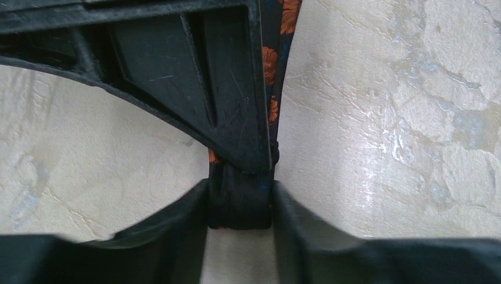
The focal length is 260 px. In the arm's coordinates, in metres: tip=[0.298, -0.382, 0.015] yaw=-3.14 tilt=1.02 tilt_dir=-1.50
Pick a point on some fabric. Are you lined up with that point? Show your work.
Fabric: at (238, 189)
Where the gripper would land if lowered straight down: (241, 185)
Offset right in the picture ~ 0.002 m
Offset up in the picture ~ -0.003 m
Picture right, in the arm's axes = (cos(yaw), sin(yaw)) = (cos(-3.14), sin(-3.14)) = (-1.000, -0.002)
Picture up, in the arm's axes = (-sin(yaw), cos(yaw)) = (0.002, -1.000)
Move = offset right * picture right + offset up * picture up = 0.002 * (-1.000, -0.002) + (-0.003) * (0.002, -1.000) = (-0.002, 0.003) m
Target = tip + move = (0.298, -0.382) + (-0.002, 0.003) = (0.296, -0.379) m
Distance to move = sqrt((-0.002)**2 + 0.003**2) = 0.004 m
Lined up (within 0.02 m)? 0.004 < 0.02, so yes
